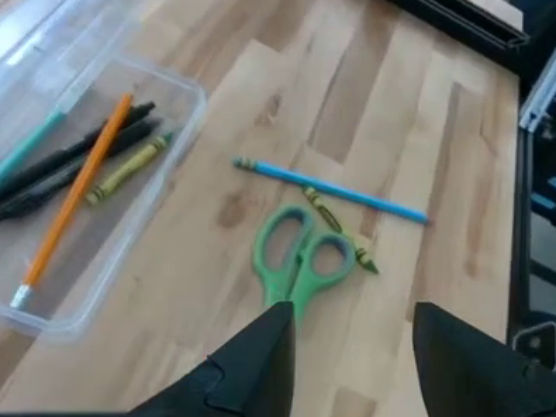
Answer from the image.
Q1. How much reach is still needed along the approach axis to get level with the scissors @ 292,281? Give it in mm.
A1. About 208 mm, forward only.

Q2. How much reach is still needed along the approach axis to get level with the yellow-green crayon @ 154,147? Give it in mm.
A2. About 255 mm, forward only.

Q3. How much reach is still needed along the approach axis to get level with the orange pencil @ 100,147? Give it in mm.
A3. About 225 mm, forward only.

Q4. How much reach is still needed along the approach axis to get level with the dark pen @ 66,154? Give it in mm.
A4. About 219 mm, forward only.

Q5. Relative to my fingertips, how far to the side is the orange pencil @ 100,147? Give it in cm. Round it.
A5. Looks like 16 cm to the left.

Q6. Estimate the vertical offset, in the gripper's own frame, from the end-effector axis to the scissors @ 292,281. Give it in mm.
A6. The gripper should go 81 mm down.

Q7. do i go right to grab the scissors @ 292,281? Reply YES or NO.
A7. NO.

